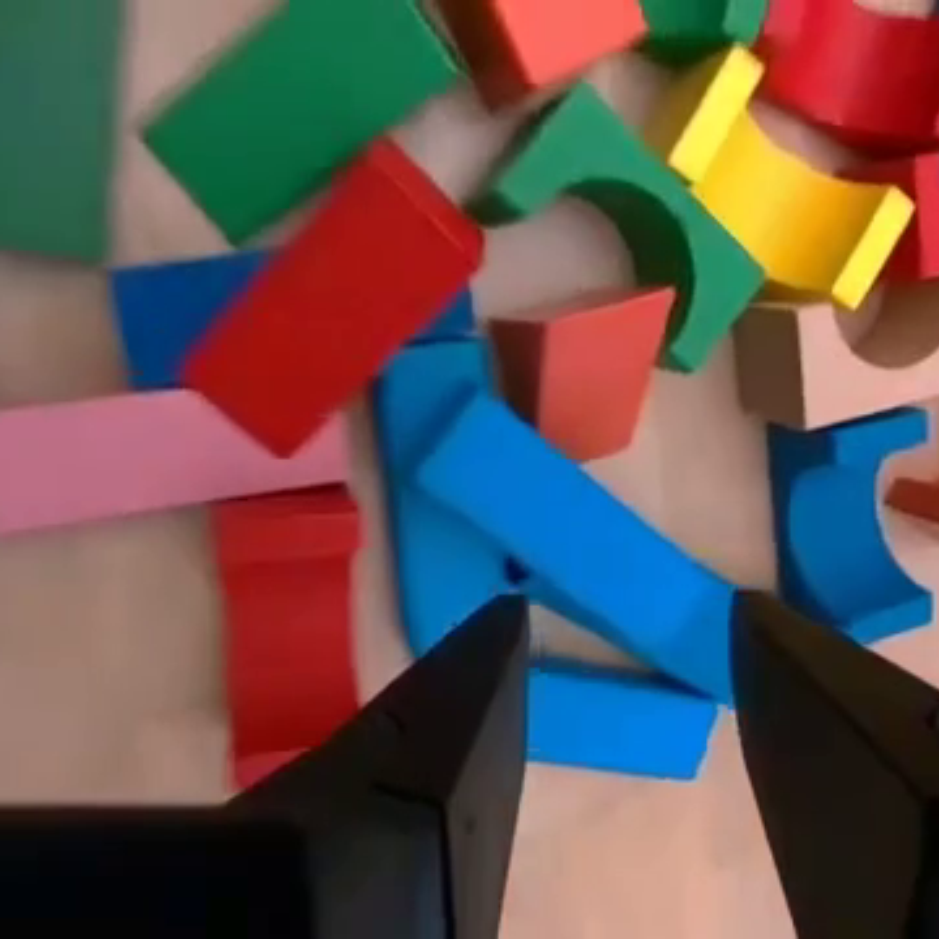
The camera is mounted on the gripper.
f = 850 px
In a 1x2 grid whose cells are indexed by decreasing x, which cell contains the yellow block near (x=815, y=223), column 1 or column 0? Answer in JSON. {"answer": "column 0"}
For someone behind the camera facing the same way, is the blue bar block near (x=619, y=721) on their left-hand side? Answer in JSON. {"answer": "no"}
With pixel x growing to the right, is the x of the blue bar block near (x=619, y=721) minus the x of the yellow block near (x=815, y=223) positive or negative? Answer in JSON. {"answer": "negative"}
